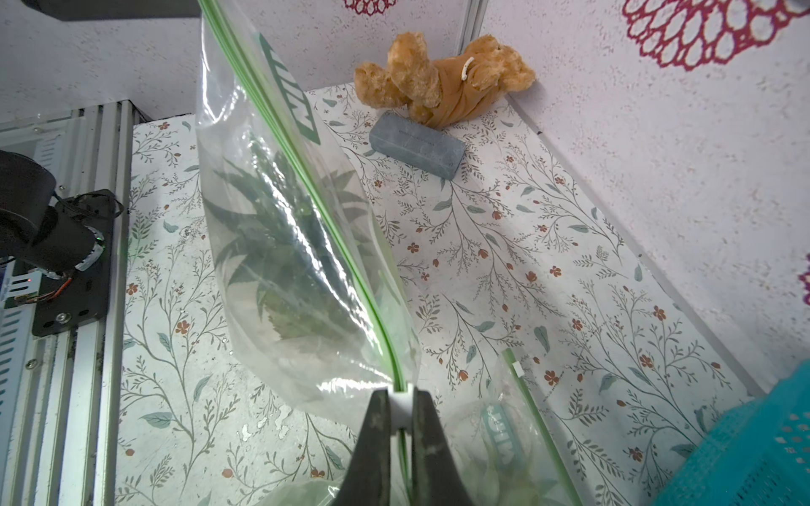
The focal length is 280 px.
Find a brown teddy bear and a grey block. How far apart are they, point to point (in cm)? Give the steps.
Brown teddy bear: pixel (448, 90), depth ≈ 46.9 cm
Grey block: pixel (411, 143), depth ≈ 48.6 cm
Gap in the image plane ≈ 9.7 cm
Depth gap = 48.6 - 46.9 = 1.7 cm
Total distance = √(gap in the image plane² + depth gap²) = √(9.7² + 1.7²) = 9.8 cm
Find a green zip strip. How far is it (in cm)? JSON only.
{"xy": [507, 353], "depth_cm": 32.8}
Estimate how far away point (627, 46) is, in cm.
41.7
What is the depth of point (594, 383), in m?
0.356
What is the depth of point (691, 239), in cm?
41.6
